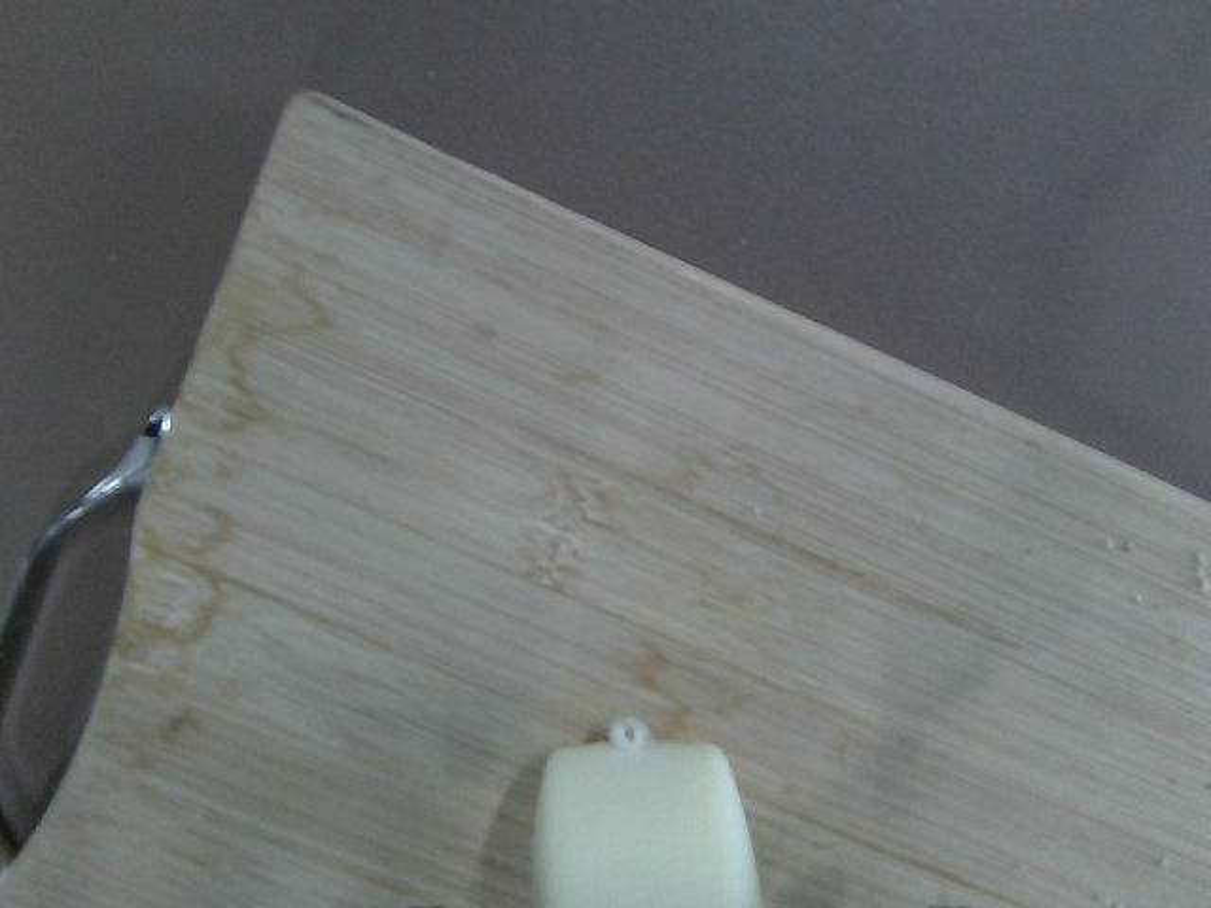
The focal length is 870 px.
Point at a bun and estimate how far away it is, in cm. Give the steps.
Position in the image: (644, 823)
Edges: (536, 813), (744, 813)
Span in pixels = 744 - 536 = 208 px
Real span ~ 3.6 cm
Depth = focal length * real span / span in pixels = 870 * 3.6 / 208 = 15.1 cm
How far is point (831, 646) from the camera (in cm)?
17.4
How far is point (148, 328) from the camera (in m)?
0.179
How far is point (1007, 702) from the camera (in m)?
0.177
